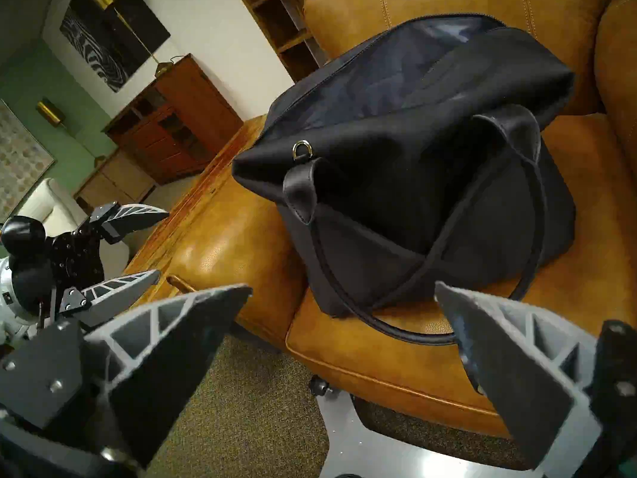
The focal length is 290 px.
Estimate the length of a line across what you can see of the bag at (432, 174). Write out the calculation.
True size ≈ 38.0 cm
Opposite edges: (303, 260), (572, 83)
Size in pixels = √((572 - 303)² + (260 - 83)²) = 322 px
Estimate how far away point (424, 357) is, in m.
0.37
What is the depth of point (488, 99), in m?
0.23
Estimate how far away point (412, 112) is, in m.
0.24
